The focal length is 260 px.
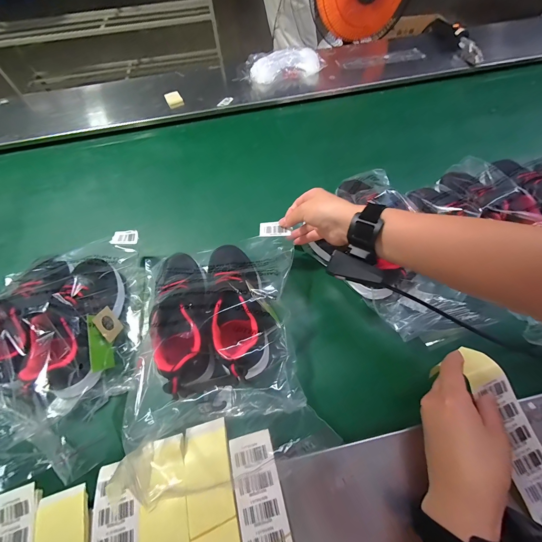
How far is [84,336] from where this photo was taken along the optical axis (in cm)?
35.0

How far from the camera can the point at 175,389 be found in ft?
1.01

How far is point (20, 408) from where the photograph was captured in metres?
0.33

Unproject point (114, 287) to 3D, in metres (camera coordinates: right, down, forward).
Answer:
(-0.259, 0.028, 0.423)

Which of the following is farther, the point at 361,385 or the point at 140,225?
the point at 140,225

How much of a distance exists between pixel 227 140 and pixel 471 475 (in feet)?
2.24

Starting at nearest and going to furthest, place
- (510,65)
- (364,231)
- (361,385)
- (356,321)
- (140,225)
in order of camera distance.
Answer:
(364,231)
(361,385)
(356,321)
(140,225)
(510,65)

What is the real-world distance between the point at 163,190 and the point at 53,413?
42.8 centimetres

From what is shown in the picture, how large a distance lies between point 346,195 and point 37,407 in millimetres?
559

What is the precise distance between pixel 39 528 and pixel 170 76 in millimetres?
975

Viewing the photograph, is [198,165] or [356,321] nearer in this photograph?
[356,321]

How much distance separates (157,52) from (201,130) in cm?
203.9

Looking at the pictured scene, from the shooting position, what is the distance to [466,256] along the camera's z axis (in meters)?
0.25

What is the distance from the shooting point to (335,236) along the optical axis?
345 millimetres

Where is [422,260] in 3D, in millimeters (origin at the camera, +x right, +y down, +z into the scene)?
(164, -12, 277)

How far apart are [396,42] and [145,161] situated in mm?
982

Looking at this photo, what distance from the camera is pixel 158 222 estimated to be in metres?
0.52

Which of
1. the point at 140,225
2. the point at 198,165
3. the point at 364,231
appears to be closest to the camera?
the point at 364,231

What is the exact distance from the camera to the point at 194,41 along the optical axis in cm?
194.5

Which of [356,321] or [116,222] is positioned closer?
[356,321]

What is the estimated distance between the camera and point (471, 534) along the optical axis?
0.678 ft

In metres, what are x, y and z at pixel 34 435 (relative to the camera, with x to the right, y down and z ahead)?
(-0.298, 0.207, 0.323)

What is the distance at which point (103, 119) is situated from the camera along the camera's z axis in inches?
70.98
